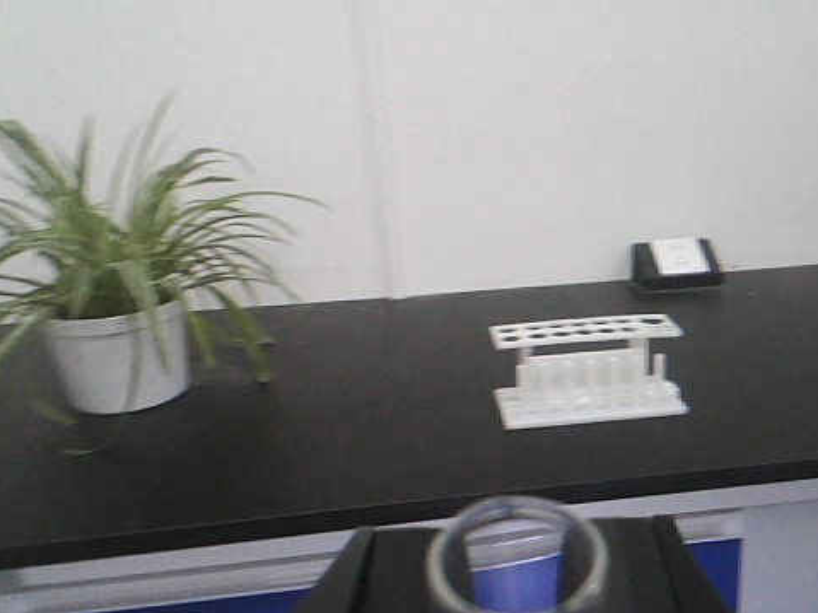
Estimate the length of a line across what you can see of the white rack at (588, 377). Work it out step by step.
Actual size ≈ 12.9 cm
Endpoints: (584, 317), (592, 421)
Size in the image = sqrt((592 - 584)^2 + (421 - 317)^2) = 104 px
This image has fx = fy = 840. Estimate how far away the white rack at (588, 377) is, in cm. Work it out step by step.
Depth = focal length * actual size / size in the image = 840 * 12.9 / 104 = 104.2 cm
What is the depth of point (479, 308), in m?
1.40
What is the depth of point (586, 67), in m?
1.41
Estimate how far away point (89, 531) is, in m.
0.79
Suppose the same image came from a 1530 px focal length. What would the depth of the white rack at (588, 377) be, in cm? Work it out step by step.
Depth = focal length * actual size / size in the image = 1530 * 12.9 / 104 = 189.8 cm
